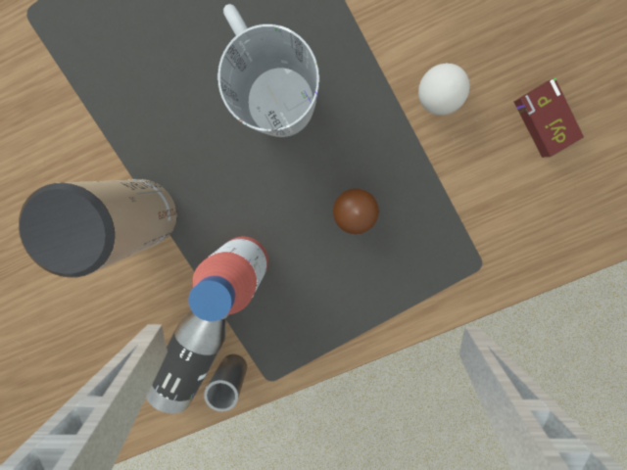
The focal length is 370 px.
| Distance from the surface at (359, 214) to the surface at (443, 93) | 12.3 centimetres |
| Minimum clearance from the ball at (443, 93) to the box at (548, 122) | 5.2 centimetres |
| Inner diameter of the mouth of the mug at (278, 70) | 6.8 centimetres |
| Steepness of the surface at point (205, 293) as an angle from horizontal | 0 deg |
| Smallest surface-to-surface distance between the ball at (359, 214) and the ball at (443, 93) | 8.9 centimetres |
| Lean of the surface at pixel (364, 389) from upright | 90 deg |
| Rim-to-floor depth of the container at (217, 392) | 4.7 centimetres |
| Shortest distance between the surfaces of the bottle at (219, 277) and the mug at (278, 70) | 9.8 centimetres |
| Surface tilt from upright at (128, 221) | 0 deg |
